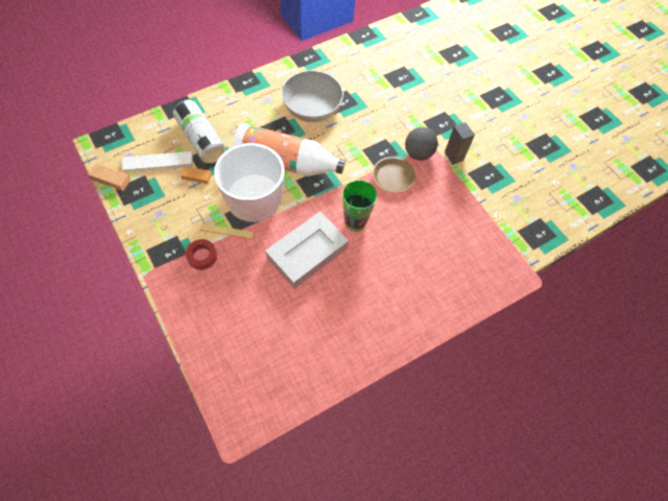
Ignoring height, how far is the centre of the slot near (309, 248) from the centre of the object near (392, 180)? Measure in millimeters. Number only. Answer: 245
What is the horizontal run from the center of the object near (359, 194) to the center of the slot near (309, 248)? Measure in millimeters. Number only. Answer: 115
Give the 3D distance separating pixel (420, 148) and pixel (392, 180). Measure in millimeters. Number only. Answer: 80
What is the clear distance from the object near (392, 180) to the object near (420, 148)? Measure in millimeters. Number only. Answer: 12
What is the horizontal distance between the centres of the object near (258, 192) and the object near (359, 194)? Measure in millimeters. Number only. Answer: 201
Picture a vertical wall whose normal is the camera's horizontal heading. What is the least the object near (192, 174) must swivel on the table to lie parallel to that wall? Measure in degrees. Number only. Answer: 11
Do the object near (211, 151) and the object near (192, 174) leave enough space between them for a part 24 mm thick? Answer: No.
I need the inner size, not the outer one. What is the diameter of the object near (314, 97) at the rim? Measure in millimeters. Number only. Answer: 125
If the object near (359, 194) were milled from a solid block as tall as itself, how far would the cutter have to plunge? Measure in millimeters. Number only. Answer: 95
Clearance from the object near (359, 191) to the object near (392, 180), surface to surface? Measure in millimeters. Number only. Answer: 65
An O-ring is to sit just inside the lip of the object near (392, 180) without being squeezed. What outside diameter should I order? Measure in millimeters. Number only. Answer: 81
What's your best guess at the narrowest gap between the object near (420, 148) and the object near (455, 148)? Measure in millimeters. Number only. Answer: 21
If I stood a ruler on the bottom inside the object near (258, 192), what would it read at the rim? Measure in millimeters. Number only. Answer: 82
